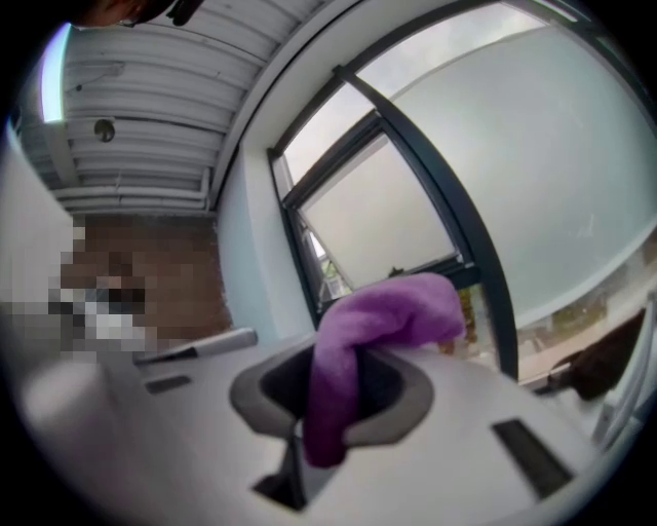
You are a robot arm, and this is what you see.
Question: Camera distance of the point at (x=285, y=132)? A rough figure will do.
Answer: 116 cm.

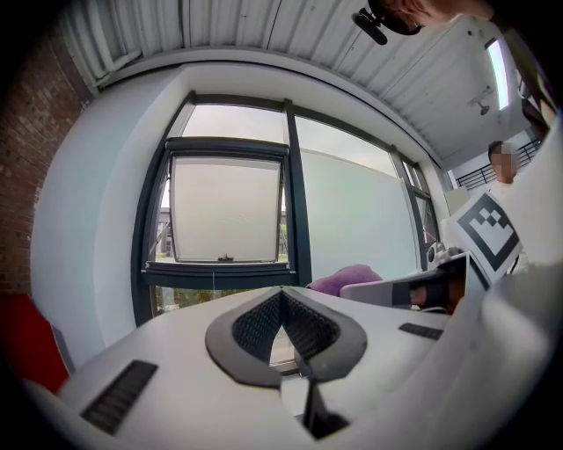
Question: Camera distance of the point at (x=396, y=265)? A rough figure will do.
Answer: 104 cm.

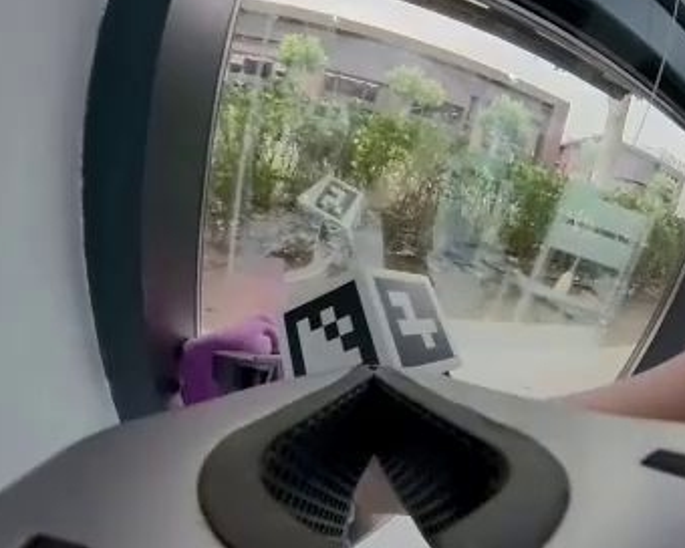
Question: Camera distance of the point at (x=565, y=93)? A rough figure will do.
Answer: 28 cm.

